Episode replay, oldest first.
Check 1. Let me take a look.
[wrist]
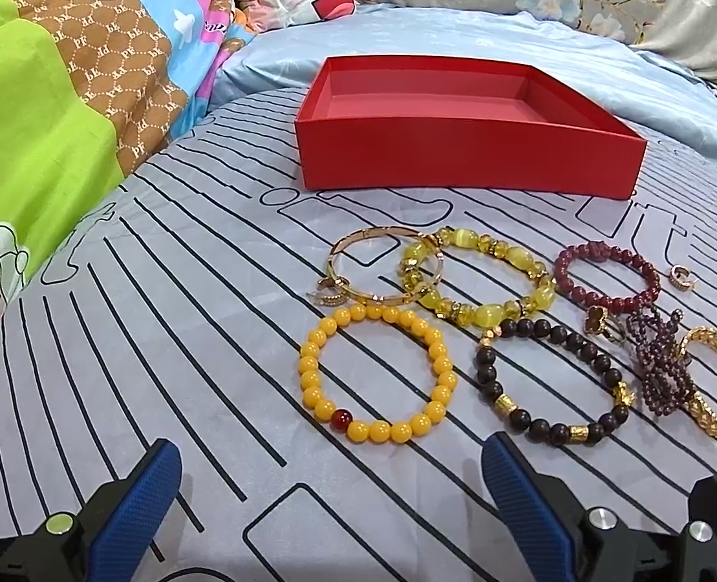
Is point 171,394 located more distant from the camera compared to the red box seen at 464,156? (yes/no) No
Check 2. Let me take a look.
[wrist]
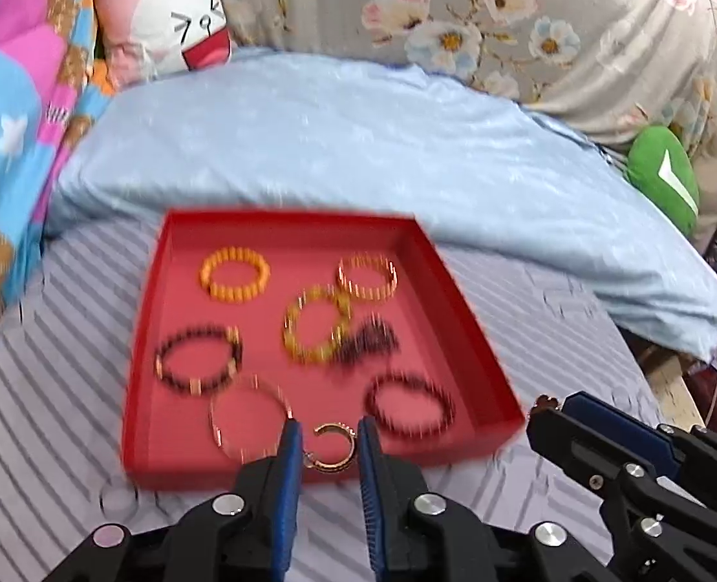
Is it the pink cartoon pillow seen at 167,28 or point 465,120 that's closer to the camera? The pink cartoon pillow seen at 167,28
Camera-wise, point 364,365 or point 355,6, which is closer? Point 364,365
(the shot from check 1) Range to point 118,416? 0.138 metres
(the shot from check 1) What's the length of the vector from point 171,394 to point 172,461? 0.050 metres
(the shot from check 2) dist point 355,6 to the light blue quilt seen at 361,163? 0.720 metres
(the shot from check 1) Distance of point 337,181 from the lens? 0.248 metres
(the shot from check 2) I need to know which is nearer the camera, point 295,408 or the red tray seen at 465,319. Point 295,408
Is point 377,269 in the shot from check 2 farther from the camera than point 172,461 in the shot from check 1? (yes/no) Yes
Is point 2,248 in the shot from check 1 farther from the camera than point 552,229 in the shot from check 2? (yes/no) No
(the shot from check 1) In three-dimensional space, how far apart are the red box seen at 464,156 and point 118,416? 0.235 metres
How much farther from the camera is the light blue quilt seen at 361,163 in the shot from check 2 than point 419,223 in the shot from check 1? 0.284 metres
